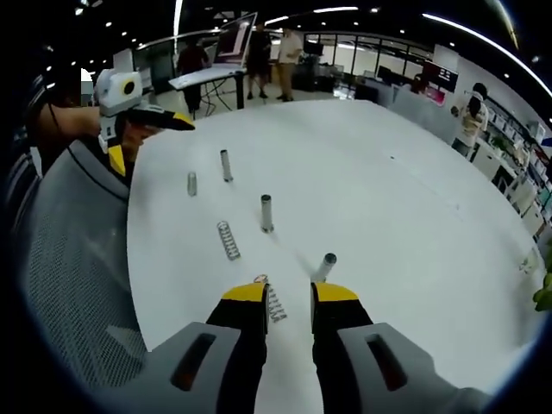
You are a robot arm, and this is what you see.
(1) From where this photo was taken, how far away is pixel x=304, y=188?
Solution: 300 millimetres
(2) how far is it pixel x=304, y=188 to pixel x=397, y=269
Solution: 192 millimetres
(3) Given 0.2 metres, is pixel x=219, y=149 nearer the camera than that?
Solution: No
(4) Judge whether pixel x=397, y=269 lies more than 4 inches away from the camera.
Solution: Yes
